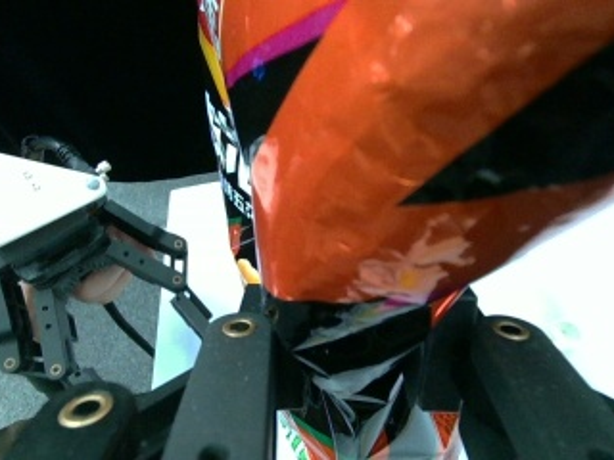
less depth (the surface at column 171, row 75 vs the surface at column 196, row 280) ... the surface at column 196, row 280
Euclidean distance the surface at column 599, row 296 to the surface at column 64, row 127 ... 127.5 centimeters
farther target (the surface at column 561, row 413, the surface at column 229, row 305) ... the surface at column 229, row 305
the surface at column 64, row 127 depth estimate ... 115.9 centimeters
the surface at column 196, row 280 ↔ the surface at column 229, row 305 distance ... 4.8 centimeters
more distant: the surface at column 599, row 296 or the surface at column 192, row 296 ... the surface at column 599, row 296
estimated 3D distance, the surface at column 171, row 75 to the surface at column 192, row 296 ... 91.3 centimeters
